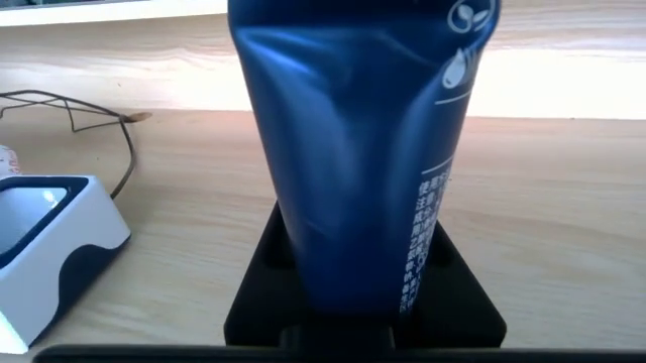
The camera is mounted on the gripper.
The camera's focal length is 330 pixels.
Prompt: For this image, determine the depth of the spot at 156,274. Answer in m. Format: JSON
Response: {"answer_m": 0.266}

Prompt: Distance of the spot at 461,158 relative to the spot at 30,281 in m? Format: JSON
Response: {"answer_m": 0.391}

Prompt: Tell me the distance between the camera and the spot at 30,281. Answer in m. Format: JSON
Response: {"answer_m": 0.215}

Prompt: delta depth the spot at 461,158 vs the spot at 209,307 in m? Format: JSON
Response: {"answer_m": 0.133}

Prompt: Estimate how far the spot at 182,296 lies from the spot at 156,274 in the physical scene. Answer in m. Format: JSON
Response: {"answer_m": 0.038}

Prompt: how far between the spot at 631,175 and the spot at 209,307
Answer in m. Format: JSON
Response: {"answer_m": 0.398}

